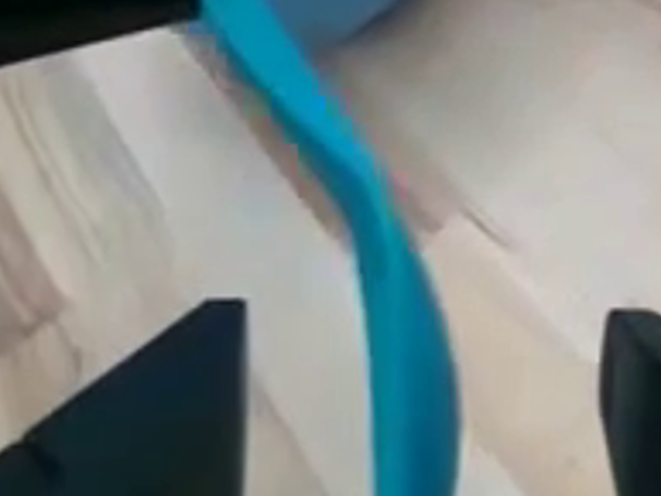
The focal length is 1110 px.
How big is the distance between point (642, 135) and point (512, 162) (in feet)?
0.133

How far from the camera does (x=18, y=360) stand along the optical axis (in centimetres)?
40.6

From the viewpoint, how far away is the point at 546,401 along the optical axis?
298 mm

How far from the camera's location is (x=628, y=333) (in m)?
0.101

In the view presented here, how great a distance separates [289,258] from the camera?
0.370 meters

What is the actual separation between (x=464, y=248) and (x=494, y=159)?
32mm

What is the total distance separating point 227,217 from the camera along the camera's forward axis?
0.395 metres

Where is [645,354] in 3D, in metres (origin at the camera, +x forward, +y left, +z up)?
(0.092, -0.026, -0.009)

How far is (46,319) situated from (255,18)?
291mm

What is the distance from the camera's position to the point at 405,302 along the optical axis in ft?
0.406

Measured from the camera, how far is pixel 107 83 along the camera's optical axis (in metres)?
0.473

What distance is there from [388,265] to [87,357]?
28.3cm

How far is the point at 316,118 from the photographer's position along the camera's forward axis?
13.6 centimetres

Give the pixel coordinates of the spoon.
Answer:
[344, 189]

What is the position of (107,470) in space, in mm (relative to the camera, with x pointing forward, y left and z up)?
(71, 14, -14)
